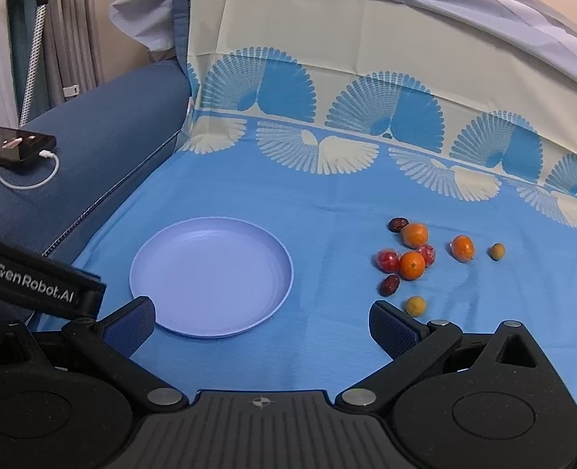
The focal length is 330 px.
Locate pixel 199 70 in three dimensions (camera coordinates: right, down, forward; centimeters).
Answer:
(-20.2, -38.0, 67.9)

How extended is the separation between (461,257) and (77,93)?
97.8 centimetres

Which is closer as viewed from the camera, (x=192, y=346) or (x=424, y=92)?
(x=192, y=346)

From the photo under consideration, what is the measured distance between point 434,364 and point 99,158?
0.502 metres

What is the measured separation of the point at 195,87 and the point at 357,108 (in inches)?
14.62

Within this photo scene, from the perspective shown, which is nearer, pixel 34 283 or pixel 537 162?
pixel 34 283

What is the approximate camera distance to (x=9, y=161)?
11.33 inches

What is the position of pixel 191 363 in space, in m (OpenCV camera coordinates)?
(-0.097, 0.134, 0.310)

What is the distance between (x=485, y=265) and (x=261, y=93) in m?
0.566

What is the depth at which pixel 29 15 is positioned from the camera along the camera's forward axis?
52.3 centimetres

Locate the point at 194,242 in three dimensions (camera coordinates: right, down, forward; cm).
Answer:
(-12.9, 1.2, 43.9)

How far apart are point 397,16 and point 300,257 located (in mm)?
550

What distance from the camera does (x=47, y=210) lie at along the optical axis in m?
0.337

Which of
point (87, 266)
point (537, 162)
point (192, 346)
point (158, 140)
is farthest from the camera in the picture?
point (537, 162)

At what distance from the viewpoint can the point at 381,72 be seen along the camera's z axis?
0.632m

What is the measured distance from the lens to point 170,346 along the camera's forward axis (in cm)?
32.1

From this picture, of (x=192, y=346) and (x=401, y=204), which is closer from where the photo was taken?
(x=192, y=346)

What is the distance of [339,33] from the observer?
60.5 centimetres

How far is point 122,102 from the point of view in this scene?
510 millimetres

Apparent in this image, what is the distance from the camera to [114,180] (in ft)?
1.558

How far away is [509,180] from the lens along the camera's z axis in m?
0.648

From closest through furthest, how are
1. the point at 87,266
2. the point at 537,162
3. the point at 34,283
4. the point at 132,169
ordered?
the point at 34,283
the point at 87,266
the point at 132,169
the point at 537,162

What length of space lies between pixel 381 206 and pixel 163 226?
35.8 centimetres
